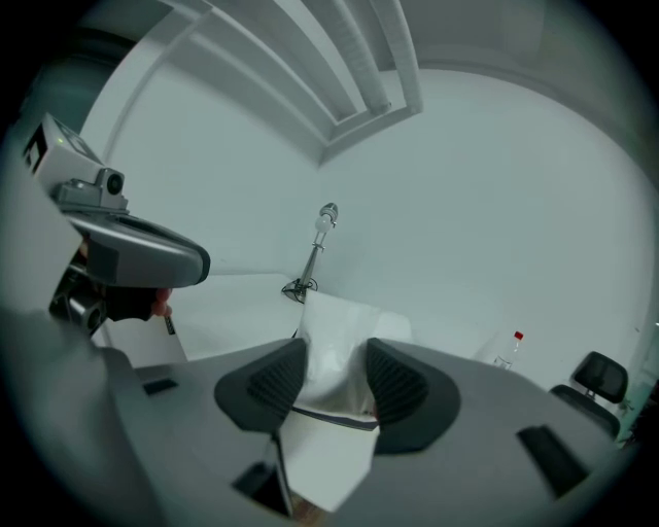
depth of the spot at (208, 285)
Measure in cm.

47.4 centimetres.

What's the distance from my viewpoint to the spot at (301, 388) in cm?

9.9 centimetres.

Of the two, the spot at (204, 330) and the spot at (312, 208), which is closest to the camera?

The spot at (204, 330).

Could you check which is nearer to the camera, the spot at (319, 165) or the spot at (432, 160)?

The spot at (432, 160).

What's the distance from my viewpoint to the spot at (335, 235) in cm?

79.1 centimetres.

